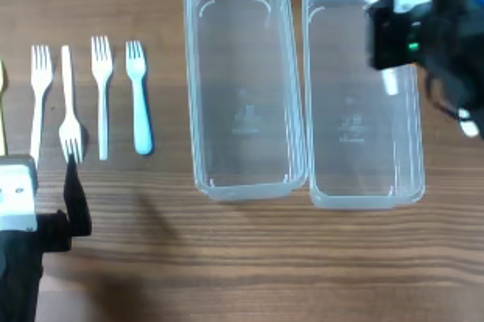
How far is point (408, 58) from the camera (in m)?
0.72
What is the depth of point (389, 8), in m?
0.69
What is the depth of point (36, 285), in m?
0.69
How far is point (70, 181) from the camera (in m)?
0.74
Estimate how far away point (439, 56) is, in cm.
63.3
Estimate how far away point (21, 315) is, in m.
0.65
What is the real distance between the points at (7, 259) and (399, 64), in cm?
41.4
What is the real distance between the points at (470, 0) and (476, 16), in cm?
1.5
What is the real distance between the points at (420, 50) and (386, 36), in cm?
4.8
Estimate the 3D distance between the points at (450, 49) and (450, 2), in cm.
4.2
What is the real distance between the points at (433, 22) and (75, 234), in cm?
42.8
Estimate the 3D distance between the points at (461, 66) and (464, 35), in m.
0.04
